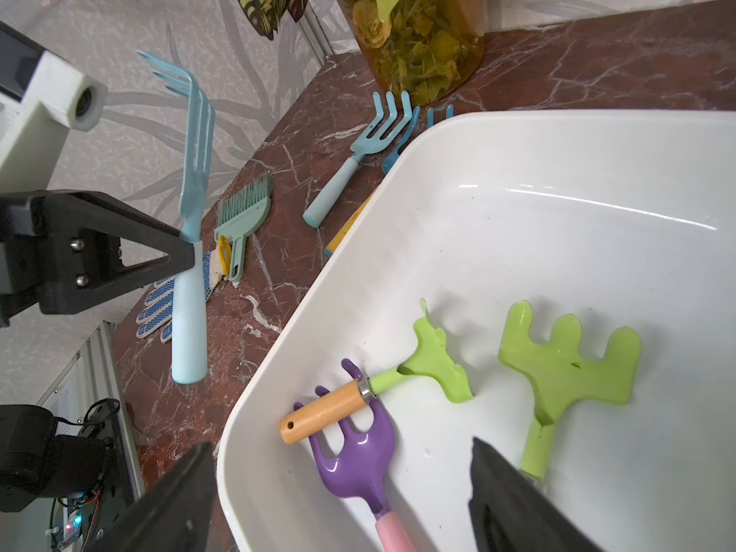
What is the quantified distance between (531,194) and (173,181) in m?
0.626

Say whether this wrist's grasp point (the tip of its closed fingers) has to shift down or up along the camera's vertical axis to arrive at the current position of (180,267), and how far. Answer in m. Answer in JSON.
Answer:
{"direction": "up", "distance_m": 0.057}

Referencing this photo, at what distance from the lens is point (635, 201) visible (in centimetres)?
24.5

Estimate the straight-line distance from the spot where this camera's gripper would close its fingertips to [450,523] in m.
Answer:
0.165

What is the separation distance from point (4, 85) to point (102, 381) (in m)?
0.497

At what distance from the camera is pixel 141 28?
1.604 feet

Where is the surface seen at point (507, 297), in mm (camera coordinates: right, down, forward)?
(111, 17, 263)

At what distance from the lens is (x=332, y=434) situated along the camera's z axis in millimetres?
271

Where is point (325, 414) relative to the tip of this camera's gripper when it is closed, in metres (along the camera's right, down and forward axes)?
(-0.027, 0.055, 0.159)

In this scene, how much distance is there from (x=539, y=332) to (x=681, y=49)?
0.279 metres

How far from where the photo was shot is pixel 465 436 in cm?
23.0

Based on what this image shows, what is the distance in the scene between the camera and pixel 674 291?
0.220m

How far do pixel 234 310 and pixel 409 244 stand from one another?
0.838 feet

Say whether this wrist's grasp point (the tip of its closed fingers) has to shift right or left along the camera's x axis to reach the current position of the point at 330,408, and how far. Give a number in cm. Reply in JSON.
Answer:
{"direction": "left", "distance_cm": 2.4}

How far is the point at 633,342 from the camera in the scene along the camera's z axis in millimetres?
196

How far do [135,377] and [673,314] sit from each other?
609 millimetres

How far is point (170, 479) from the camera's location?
2.86 inches

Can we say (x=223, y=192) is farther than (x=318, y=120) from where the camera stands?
Yes

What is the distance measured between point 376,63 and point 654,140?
32.4 cm

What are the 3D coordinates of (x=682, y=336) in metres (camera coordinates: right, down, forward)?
(0.188, 0.034, 0.207)

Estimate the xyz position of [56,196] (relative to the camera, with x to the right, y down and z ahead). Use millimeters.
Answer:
(-177, -42, 159)

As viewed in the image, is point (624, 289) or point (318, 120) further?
point (318, 120)

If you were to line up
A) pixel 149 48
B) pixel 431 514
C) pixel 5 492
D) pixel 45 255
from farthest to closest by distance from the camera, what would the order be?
pixel 149 48 → pixel 5 492 → pixel 431 514 → pixel 45 255

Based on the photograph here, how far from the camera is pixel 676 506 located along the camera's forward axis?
0.571 feet

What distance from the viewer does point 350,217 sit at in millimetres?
363

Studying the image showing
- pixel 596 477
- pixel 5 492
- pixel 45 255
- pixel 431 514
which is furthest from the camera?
pixel 5 492

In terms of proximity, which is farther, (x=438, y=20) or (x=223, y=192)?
(x=223, y=192)
